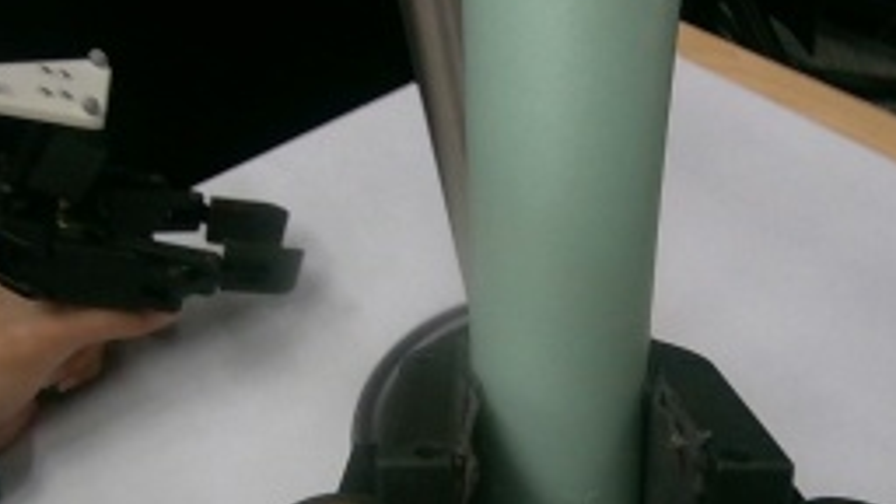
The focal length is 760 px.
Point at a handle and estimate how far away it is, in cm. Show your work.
Location: (568, 267)
Edges: (470, 271), (652, 271)
Span in the image = 652 - 470 = 182 px
Actual span ≈ 2.2 cm
Depth = focal length * actual span / span in the image = 760 * 2.2 / 182 = 9.2 cm
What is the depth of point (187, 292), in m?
0.344
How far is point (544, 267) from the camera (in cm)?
8.6
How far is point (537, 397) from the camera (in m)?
0.090
